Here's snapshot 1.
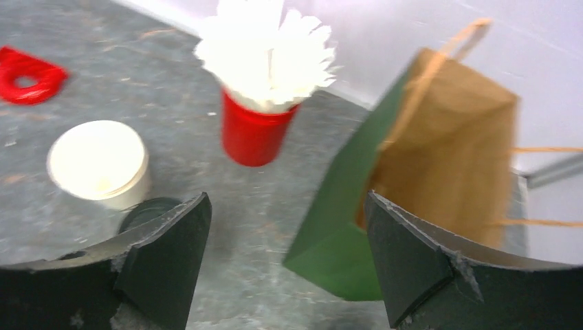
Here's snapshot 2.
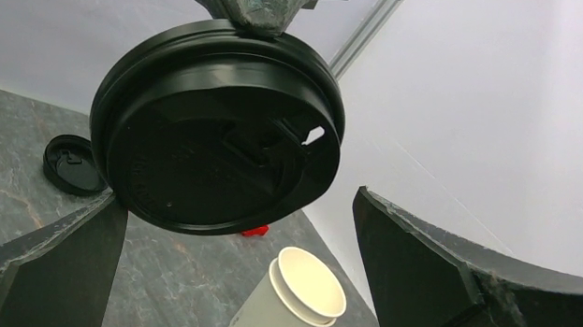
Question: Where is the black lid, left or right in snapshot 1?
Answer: left

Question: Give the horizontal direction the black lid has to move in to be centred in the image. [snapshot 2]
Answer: right

